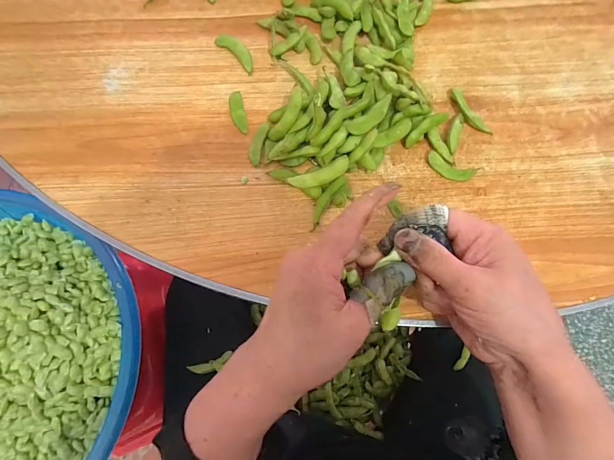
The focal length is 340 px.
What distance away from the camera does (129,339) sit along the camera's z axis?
0.38 meters

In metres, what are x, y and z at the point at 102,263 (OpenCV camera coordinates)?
(-0.242, 0.040, 0.402)

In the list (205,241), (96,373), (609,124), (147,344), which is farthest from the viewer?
(147,344)

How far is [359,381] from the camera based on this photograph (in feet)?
1.55

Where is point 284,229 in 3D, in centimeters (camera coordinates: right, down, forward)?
(-2.0, 0.0, 29.6)

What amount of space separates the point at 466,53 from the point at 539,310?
11.14 inches

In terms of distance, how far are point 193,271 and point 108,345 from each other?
188mm

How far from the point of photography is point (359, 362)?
18.94 inches

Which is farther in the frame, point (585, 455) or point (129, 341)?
point (129, 341)

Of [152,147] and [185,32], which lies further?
[185,32]

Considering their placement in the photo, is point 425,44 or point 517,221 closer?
point 517,221

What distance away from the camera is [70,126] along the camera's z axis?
1.031 ft

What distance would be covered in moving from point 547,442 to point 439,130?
260 millimetres

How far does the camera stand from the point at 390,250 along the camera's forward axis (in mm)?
238

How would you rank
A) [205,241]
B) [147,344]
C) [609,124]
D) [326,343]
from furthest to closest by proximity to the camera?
[147,344] → [609,124] → [205,241] → [326,343]

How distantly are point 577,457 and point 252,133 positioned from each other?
338mm

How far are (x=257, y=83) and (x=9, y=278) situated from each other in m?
0.34

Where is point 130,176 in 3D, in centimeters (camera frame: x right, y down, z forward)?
(-15.8, -4.8, 30.3)

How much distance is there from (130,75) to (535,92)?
0.41 m

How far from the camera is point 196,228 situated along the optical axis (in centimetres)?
29.4

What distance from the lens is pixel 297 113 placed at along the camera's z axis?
1.004 feet

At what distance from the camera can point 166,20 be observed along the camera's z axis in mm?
354

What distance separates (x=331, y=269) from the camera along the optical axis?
0.21m
